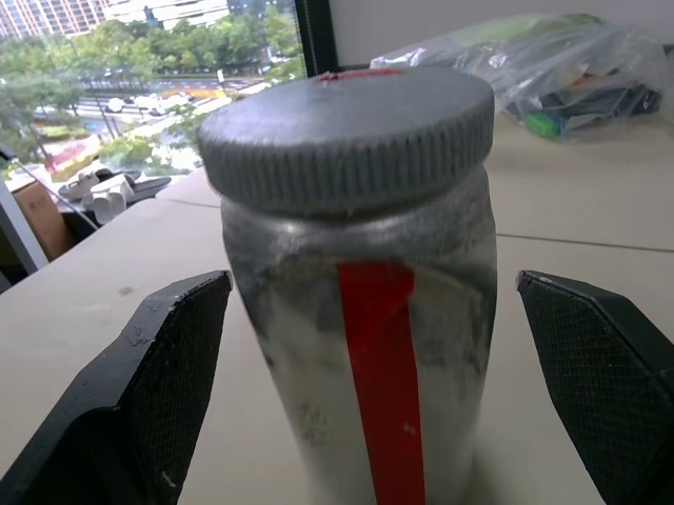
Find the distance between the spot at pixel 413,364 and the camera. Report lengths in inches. 3in
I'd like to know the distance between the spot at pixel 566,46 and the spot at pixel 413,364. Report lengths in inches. 19in
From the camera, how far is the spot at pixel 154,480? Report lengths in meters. 0.06m
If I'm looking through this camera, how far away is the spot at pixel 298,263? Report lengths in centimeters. 6cm
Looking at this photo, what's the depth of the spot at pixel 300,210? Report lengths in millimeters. 62mm
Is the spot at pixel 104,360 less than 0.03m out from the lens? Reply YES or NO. NO
